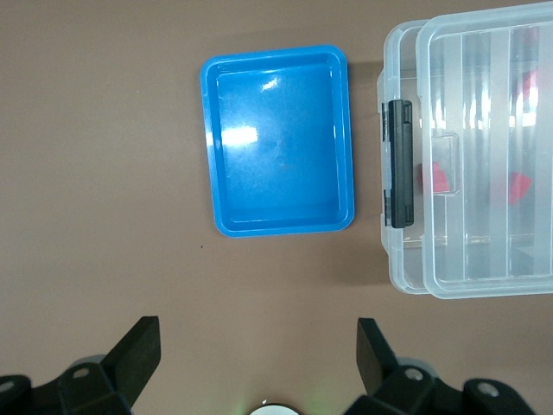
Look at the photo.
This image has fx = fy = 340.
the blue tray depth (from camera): 63.0 cm.
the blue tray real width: 26.3 cm.
